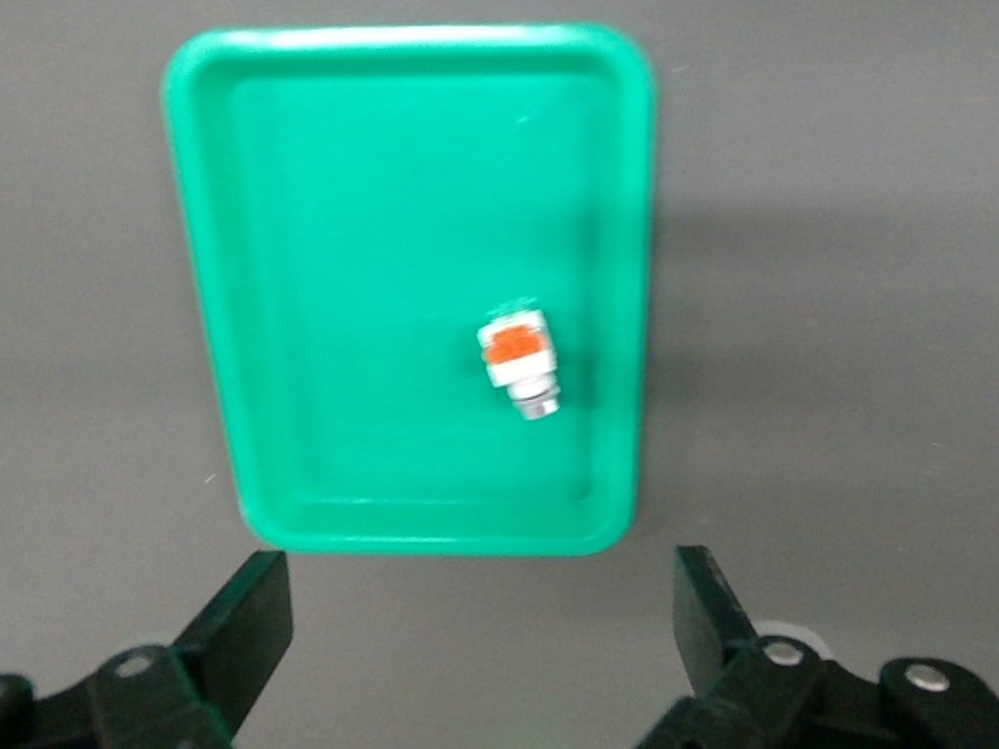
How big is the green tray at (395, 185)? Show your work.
Physical span ≈ 33.0 cm
Opposite edges: (409, 28), (409, 551)
Apparent span = 551 - 28 = 523 px
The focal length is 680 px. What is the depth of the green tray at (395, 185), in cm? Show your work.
Distance from the camera = focal length × physical span / apparent span = 680 × 33.0 / 523 = 42.9 cm
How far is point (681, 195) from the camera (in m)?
0.400
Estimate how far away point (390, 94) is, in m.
0.386
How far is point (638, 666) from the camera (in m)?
0.531
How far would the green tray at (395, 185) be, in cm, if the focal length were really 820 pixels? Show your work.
Distance from the camera = focal length × physical span / apparent span = 820 × 33.0 / 523 = 51.7 cm
